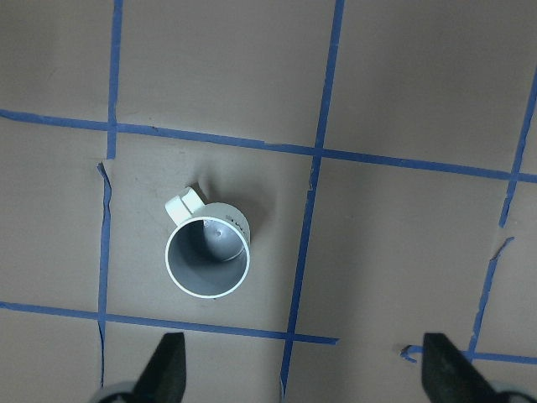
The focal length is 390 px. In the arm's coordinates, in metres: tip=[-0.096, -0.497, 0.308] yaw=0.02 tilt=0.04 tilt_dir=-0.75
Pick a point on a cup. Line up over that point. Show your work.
Cup: pixel (207, 247)
Spot straight below the gripper: (275, 213)
Error right in the picture ≈ -0.084 m
Error up in the picture ≈ -0.039 m
Picture right, in the arm's axes = (cos(yaw), sin(yaw)) = (cos(0.02), sin(0.02)) = (1.000, 0.020)
Picture up, in the arm's axes = (-sin(yaw), cos(yaw)) = (-0.020, 1.000)
Move = error right × picture right + error up × picture up = -0.084 × (1.000, 0.020) + (-0.039) × (-0.020, 1.000) = (-0.083, -0.041) m
Target = tip + move = (-0.096, -0.497) + (-0.083, -0.041) = (-0.179, -0.538) m
Length of the move = √((-0.083)² + (-0.041)²) = 0.093 m
Already lined up (within 0.02 m)? 0.093 ≥ 0.02, so no
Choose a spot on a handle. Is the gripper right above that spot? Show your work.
Handle: pixel (187, 201)
Spot straight below the gripper: (275, 213)
Error right in the picture ≈ -0.098 m
Error up in the picture ≈ 0.023 m
Picture right, in the arm's axes = (cos(yaw), sin(yaw)) = (cos(0.02), sin(0.02)) = (1.000, 0.020)
Picture up, in the arm's axes = (-sin(yaw), cos(yaw)) = (-0.020, 1.000)
Move = error right × picture right + error up × picture up = -0.098 × (1.000, 0.020) + 0.023 × (-0.020, 1.000) = (-0.098, 0.021) m
Target = tip + move = (-0.096, -0.497) + (-0.098, 0.021) = (-0.194, -0.476) m
Length of the move = √((-0.098)² + 0.021²) = 0.100 m
Lined up (within 0.02 m)? 0.100 ≥ 0.02, so no
